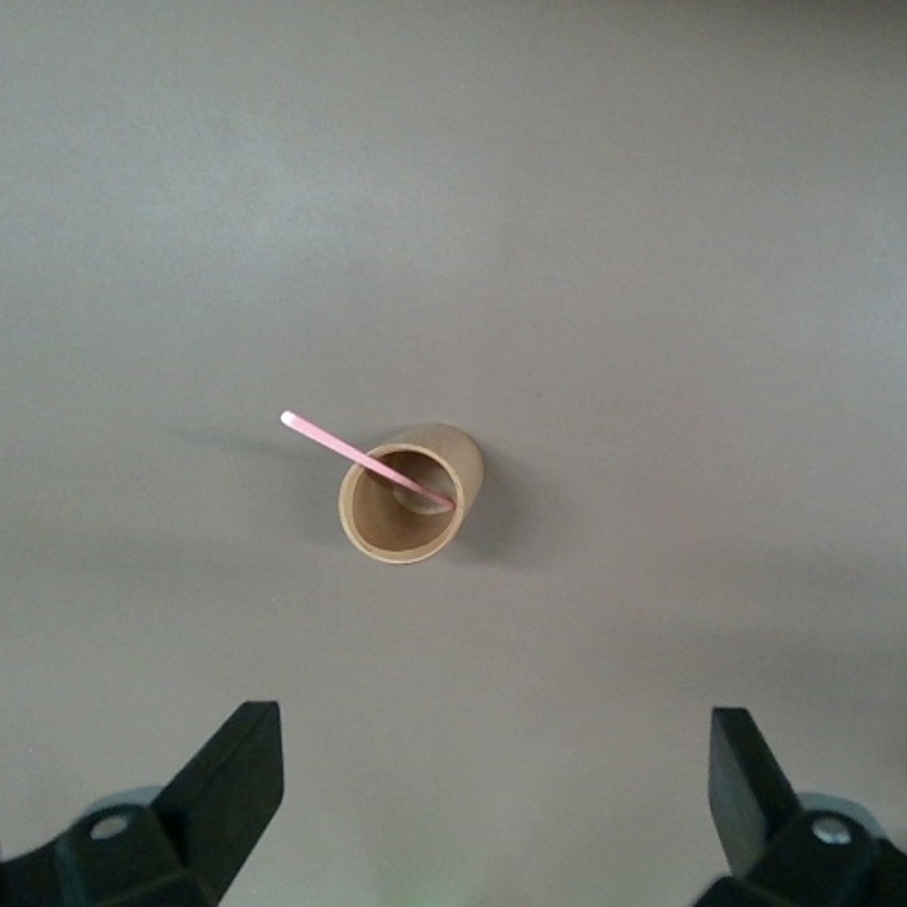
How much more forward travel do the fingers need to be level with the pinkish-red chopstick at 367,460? 298 mm
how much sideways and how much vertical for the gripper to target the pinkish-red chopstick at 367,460 101 mm left, then 23 mm up
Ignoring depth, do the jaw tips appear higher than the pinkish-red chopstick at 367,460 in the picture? no
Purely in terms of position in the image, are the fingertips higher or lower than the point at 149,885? higher
